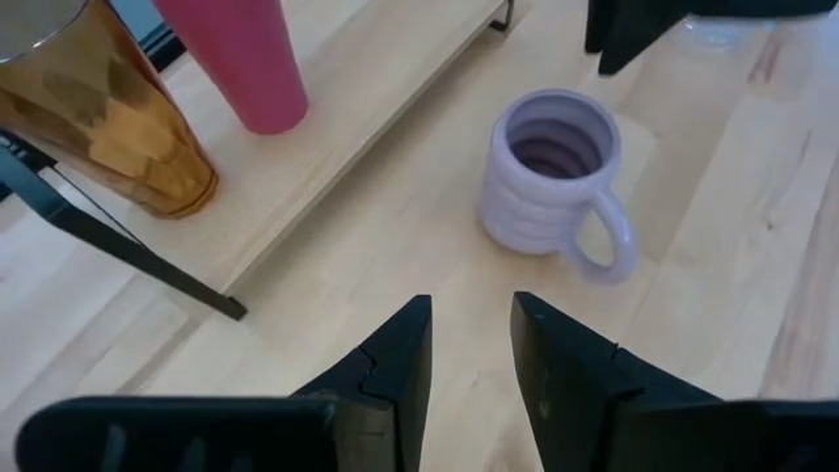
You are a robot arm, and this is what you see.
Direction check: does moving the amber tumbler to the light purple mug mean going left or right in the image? Right
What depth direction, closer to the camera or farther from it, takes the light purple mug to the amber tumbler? Closer
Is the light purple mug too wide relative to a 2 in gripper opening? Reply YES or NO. YES
